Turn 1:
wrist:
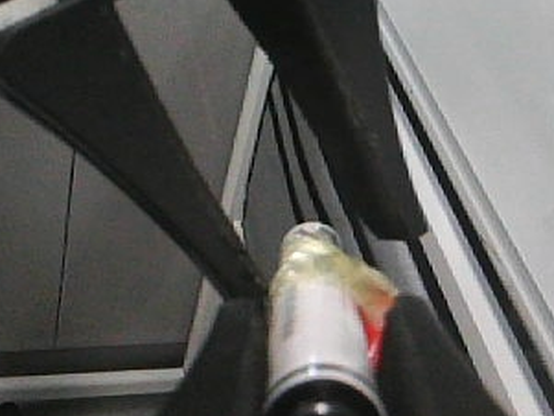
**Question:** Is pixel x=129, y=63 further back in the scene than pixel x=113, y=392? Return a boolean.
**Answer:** false

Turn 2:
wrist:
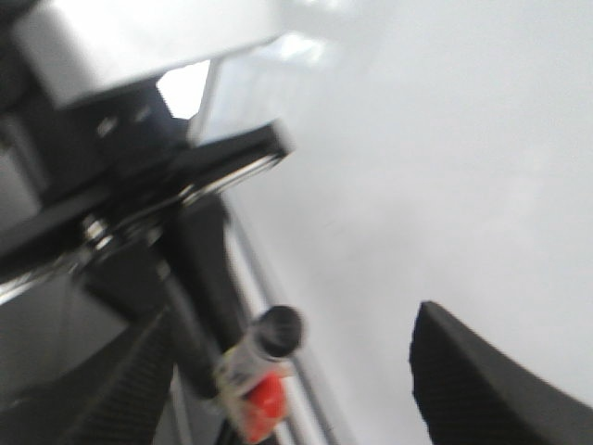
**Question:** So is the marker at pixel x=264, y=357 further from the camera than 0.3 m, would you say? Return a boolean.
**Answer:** false

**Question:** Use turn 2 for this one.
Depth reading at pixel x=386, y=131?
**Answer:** 0.36 m

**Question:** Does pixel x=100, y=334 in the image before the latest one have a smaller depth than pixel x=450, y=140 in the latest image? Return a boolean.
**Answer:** false

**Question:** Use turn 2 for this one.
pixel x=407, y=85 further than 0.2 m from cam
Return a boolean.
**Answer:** true

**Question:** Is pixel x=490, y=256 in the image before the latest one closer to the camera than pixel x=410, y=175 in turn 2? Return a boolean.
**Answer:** false

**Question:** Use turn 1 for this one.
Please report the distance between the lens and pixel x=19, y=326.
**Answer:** 1.23 m

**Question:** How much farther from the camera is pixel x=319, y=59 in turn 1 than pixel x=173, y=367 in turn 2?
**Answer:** 0.07 m

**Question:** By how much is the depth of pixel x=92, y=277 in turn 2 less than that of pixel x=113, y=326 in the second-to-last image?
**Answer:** 1.09 m

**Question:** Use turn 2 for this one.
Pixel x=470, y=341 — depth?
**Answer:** 0.09 m

